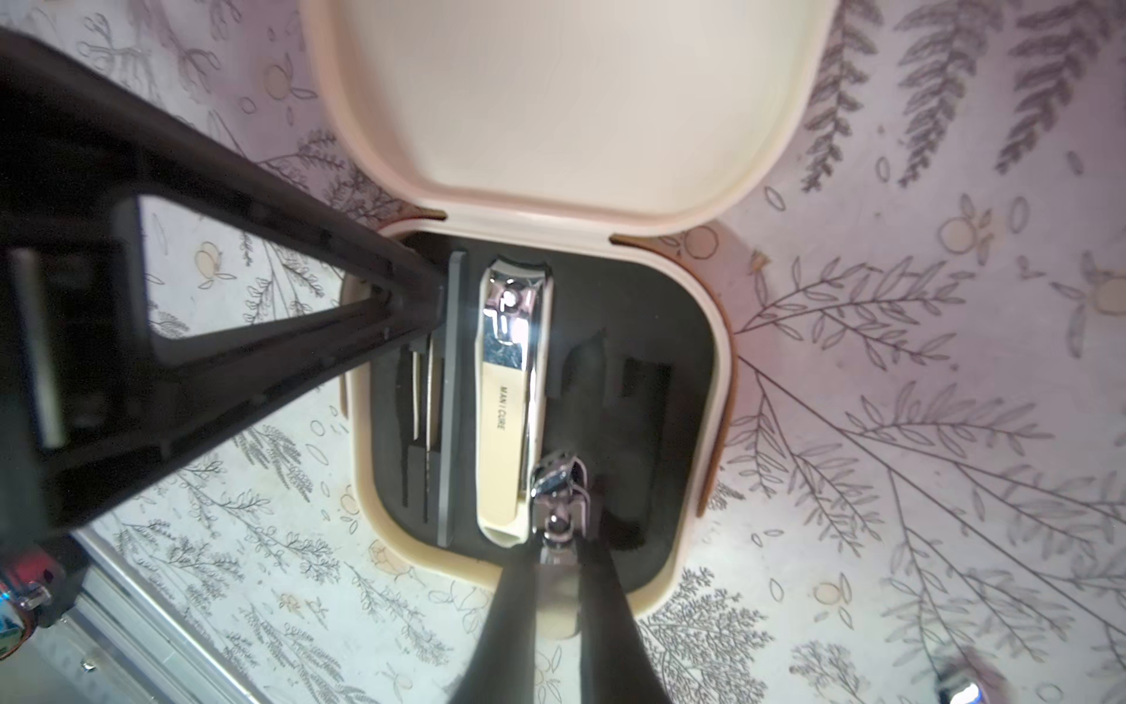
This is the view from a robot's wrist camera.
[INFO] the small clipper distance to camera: 10.5cm
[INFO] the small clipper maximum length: 8.5cm
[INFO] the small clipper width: 1.9cm
